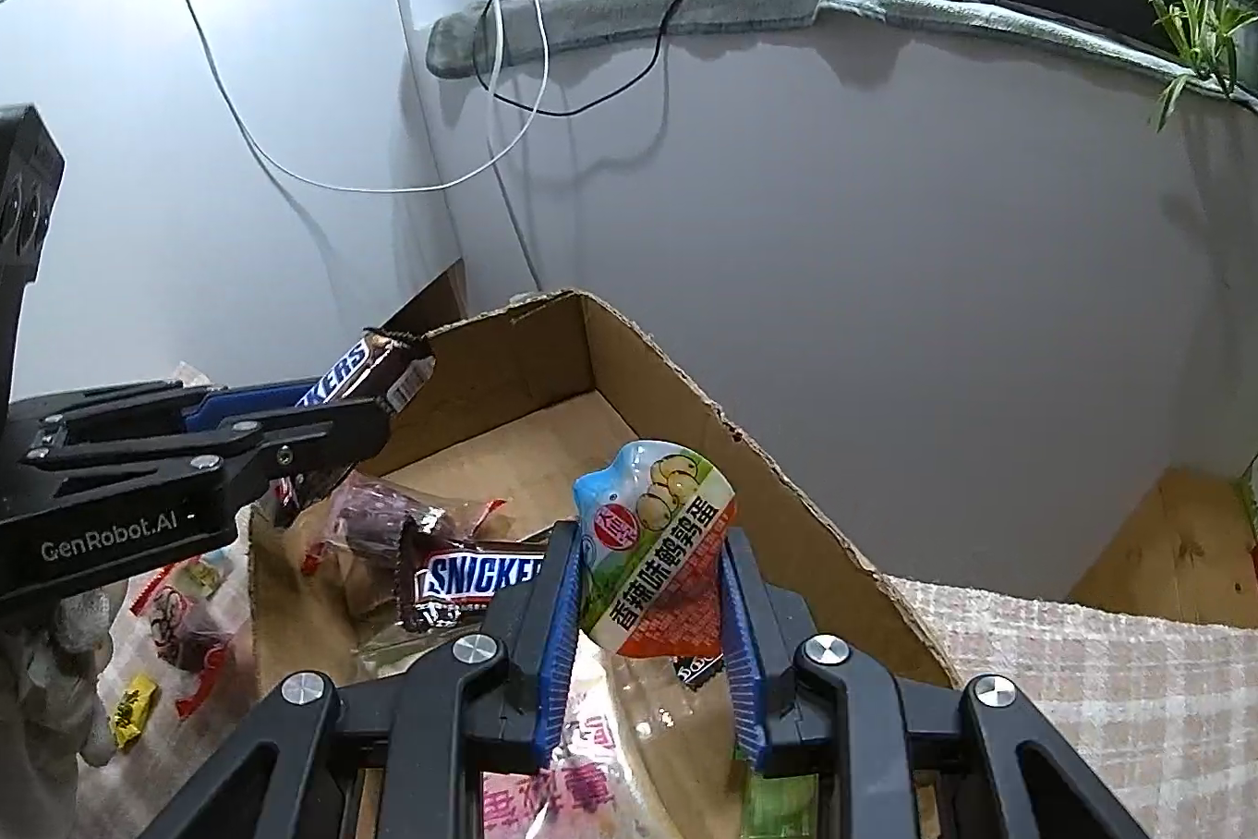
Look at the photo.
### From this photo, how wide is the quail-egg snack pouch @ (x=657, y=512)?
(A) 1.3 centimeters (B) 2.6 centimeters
B

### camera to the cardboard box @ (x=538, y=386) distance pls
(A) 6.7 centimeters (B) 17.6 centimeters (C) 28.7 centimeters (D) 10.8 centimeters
C

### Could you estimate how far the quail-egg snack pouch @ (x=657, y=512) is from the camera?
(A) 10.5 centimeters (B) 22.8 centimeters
A

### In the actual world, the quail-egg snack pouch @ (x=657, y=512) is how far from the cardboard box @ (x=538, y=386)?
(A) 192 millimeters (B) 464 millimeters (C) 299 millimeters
A

